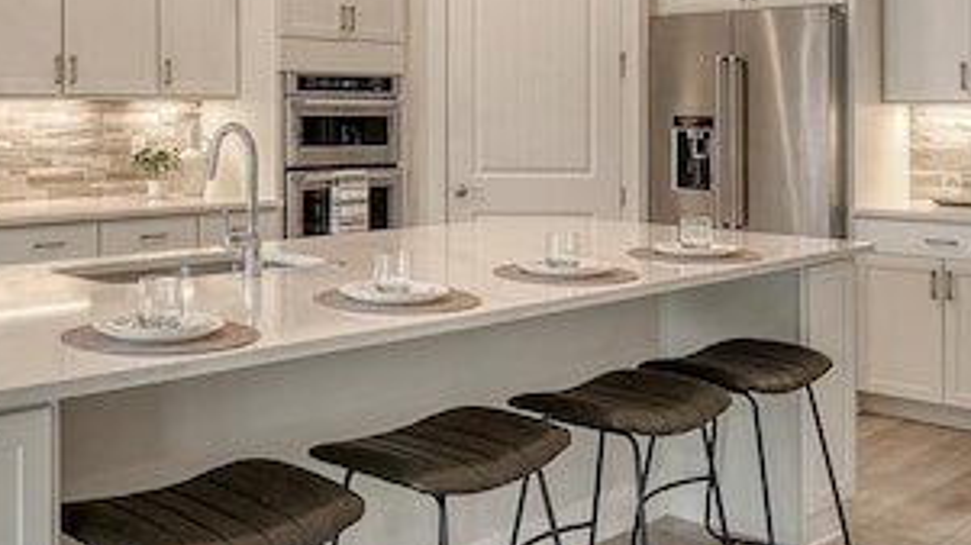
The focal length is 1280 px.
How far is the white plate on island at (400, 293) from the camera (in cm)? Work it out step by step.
Endpoints: (337, 293), (451, 293)
Real span ≈ 23.5 cm
Span in pixels = 451 - 337 = 114 px
Distance = focal length · real span / span in pixels = 1280 · 23.5 / 114 = 263.9 cm
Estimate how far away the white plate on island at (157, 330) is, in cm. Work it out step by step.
Endpoints: (90, 328), (227, 321)
Real span ≈ 23.7 cm
Span in pixels = √((227 - 90)² + (328 - 321)²) = 137 px
Distance = focal length · real span / span in pixels = 1280 · 23.7 / 137 = 221.4 cm
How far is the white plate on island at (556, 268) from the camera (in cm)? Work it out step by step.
Endpoints: (505, 267), (620, 272)
Real span ≈ 27.6 cm
Span in pixels = √((620 - 505)² + (272 - 267)²) = 115 px
Distance = focal length · real span / span in pixels = 1280 · 27.6 / 115 = 307.2 cm
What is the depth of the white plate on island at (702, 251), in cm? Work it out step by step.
Endpoints: (648, 250), (745, 251)
Real span ≈ 26.0 cm
Span in pixels = √((745 - 648)² + (251 - 250)²) = 97 px
Distance = focal length · real span / span in pixels = 1280 · 26.0 / 97 = 343.1 cm
